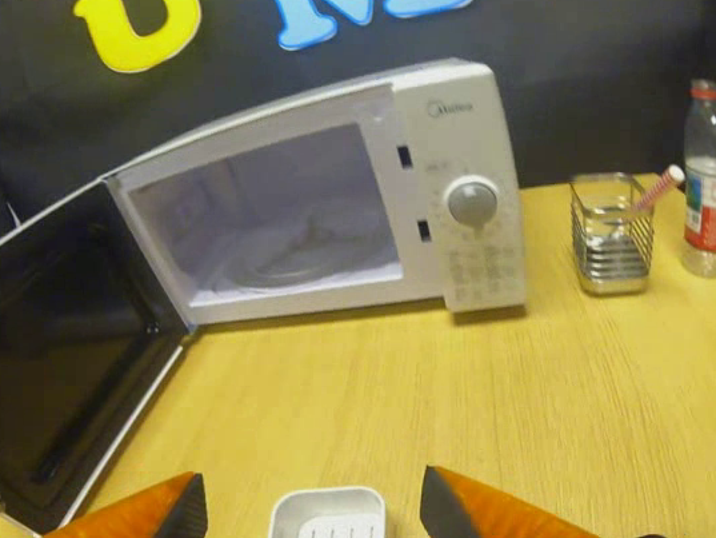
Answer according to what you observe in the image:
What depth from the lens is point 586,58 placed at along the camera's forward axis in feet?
1.678

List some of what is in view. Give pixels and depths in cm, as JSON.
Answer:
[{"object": "wooden table", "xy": [579, 411], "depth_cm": 26.6}]

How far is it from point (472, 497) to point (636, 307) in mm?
323

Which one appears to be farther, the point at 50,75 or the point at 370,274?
the point at 50,75

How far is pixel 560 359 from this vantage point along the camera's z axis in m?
0.319

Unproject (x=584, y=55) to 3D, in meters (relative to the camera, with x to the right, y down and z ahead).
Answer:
(0.344, -0.369, 0.510)

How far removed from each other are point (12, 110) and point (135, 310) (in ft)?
2.766

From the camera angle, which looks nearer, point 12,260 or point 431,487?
point 431,487

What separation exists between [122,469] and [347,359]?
0.248m

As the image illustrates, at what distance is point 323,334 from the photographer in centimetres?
44.0

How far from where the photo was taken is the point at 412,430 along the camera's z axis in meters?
0.297

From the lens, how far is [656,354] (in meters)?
0.285

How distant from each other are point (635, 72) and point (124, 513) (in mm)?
757

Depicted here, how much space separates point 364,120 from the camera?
31.8cm

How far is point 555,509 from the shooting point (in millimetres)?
204

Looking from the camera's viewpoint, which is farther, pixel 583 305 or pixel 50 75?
pixel 50 75

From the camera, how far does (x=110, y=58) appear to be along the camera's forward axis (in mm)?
704

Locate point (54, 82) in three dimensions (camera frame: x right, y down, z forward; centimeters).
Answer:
(-66.2, -51.2, 72.4)
